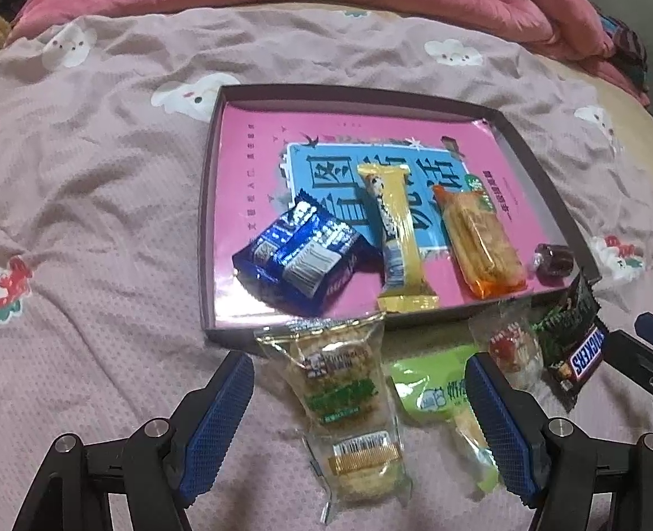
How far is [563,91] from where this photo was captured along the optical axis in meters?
0.481

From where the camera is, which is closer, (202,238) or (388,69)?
(202,238)

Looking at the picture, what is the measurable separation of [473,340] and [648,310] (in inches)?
9.42

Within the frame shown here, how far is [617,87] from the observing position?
2.811ft

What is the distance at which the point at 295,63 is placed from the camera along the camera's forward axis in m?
0.343

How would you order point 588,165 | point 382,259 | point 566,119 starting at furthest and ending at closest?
point 566,119 → point 588,165 → point 382,259

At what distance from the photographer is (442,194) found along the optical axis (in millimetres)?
257

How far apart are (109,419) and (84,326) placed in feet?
0.176

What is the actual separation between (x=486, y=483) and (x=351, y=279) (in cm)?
15.1

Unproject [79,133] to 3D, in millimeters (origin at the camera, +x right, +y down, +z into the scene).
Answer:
(-232, -120, 246)

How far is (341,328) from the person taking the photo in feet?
0.547

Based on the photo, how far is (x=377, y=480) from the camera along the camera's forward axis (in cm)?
14.6

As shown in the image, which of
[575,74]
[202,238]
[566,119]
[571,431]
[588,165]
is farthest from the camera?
[575,74]

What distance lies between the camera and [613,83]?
2.824ft

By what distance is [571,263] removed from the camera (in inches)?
9.17

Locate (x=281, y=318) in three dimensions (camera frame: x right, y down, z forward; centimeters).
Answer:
(-2.6, 3.1, 20.2)

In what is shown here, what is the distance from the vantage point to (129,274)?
0.198 metres

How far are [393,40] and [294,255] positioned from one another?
1.233ft

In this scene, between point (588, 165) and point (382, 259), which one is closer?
point (382, 259)

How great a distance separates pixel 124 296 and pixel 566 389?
11.89 inches

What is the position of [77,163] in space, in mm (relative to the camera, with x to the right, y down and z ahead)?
(-201, -79, 219)

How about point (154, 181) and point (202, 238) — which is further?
point (154, 181)

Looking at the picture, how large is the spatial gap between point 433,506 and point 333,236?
169mm
